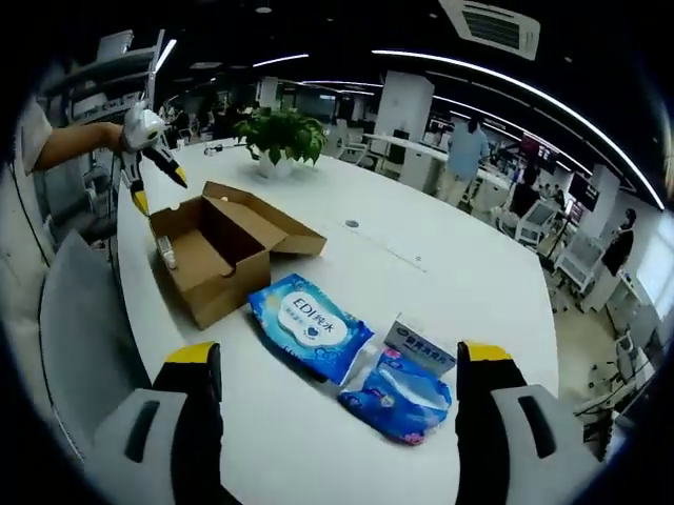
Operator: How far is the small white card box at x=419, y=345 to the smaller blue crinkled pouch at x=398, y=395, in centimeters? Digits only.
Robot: 9.3
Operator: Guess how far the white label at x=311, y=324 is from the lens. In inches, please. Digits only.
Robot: 11.9
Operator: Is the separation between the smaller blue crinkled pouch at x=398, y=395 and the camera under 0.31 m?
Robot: Yes
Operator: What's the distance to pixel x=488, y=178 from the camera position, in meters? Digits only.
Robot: 2.348
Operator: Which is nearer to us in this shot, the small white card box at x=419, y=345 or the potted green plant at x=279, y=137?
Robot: small white card box
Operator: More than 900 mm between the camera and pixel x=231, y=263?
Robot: No
